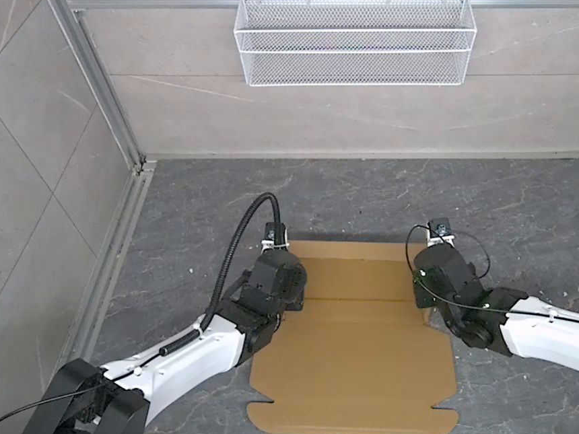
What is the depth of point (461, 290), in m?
0.674
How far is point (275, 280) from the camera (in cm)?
68.4
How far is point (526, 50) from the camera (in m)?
1.051
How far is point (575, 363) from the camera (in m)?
0.551
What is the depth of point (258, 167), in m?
1.226
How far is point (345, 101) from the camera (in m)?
1.152
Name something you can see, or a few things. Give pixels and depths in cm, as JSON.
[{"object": "white wire mesh basket", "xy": [276, 39], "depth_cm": 91.9}]
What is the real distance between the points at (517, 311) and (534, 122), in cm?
72.0
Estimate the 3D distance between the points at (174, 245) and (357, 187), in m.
0.435
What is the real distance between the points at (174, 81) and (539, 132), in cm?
88.1
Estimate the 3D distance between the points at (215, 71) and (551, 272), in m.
0.841
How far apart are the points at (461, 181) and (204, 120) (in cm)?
64.5
